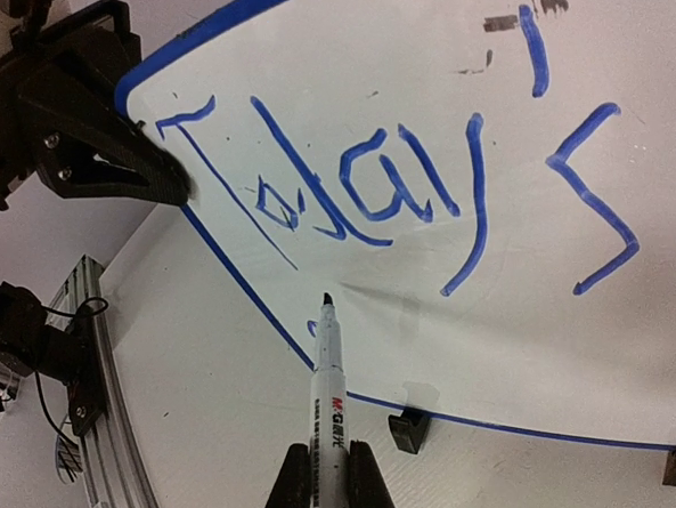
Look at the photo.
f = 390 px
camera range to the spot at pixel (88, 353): 16 in.
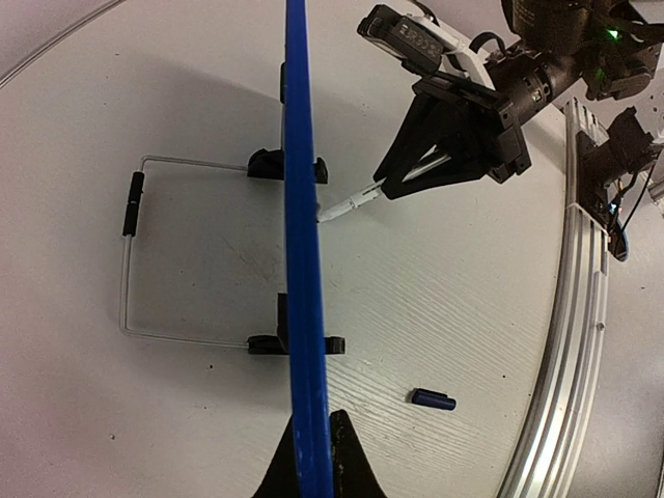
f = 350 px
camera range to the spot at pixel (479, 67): 8 in.
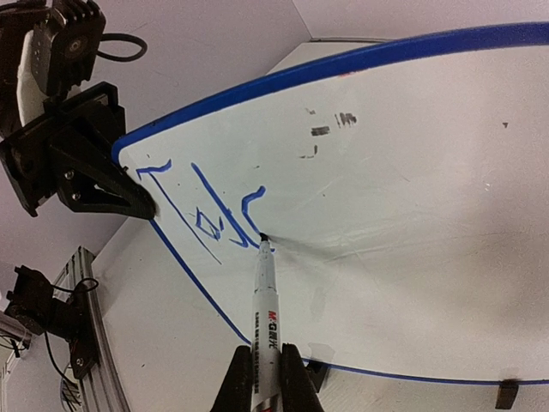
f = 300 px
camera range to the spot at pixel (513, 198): 3 in.
